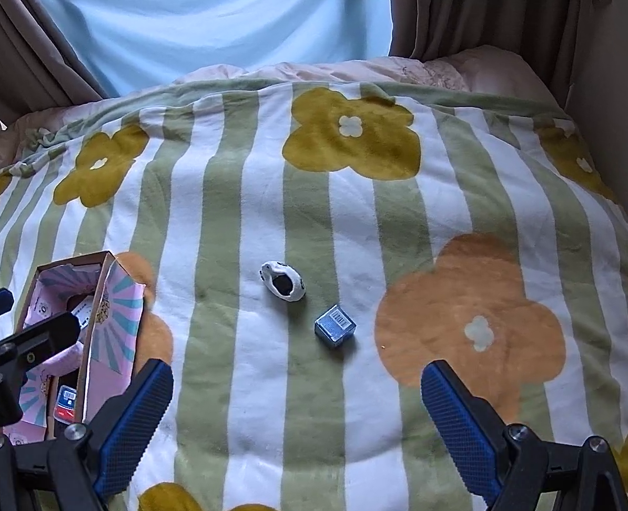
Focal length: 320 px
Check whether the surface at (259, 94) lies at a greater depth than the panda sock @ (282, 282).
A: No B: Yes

B

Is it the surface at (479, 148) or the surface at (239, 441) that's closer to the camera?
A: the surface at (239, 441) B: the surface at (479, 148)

A

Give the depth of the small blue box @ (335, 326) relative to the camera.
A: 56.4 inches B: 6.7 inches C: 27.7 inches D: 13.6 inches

D

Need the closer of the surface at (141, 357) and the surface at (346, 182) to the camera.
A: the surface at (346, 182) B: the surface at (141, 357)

B

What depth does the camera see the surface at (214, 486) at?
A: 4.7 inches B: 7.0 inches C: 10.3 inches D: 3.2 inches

C

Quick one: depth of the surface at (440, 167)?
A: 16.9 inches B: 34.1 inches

A

